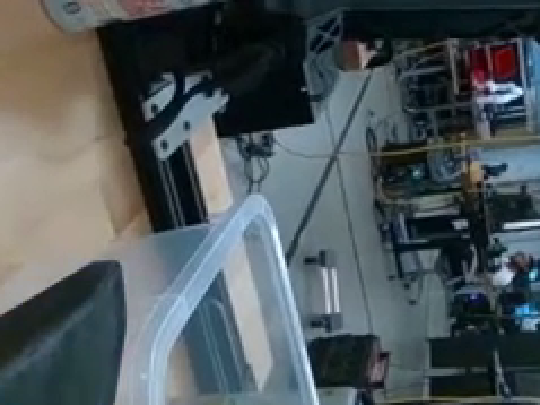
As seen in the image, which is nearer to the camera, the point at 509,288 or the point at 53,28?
the point at 53,28

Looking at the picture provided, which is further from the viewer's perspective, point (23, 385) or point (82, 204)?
point (82, 204)

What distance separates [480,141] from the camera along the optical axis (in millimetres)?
4948

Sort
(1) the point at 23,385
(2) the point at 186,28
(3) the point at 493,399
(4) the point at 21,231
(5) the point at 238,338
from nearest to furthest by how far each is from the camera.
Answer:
1. (1) the point at 23,385
2. (4) the point at 21,231
3. (5) the point at 238,338
4. (2) the point at 186,28
5. (3) the point at 493,399

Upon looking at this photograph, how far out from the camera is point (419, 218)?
5.041m

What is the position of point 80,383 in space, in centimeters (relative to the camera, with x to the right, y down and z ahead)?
(-2.3, 2.2, 8.9)

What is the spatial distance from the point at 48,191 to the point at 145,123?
0.121 metres

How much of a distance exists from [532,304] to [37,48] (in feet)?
15.938

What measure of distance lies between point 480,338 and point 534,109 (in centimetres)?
159.3

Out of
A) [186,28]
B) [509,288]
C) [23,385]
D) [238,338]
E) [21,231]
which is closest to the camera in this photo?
[23,385]

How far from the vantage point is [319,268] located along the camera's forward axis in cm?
381.9

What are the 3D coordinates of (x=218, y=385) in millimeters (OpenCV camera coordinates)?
(-39, 136, 554)

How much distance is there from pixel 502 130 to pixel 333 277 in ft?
6.086

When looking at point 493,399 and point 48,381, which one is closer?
point 48,381

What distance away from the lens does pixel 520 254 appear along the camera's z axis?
16.334ft

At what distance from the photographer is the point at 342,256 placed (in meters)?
4.263

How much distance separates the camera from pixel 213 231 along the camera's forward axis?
357mm

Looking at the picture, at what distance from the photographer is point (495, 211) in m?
5.044

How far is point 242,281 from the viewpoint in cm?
43.6

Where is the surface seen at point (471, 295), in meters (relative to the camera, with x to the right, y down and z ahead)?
(1.351, 0.619, 4.962)

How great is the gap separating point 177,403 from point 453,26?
1.182ft

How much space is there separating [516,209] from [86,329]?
521.8cm

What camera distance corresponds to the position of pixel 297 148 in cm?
393.4
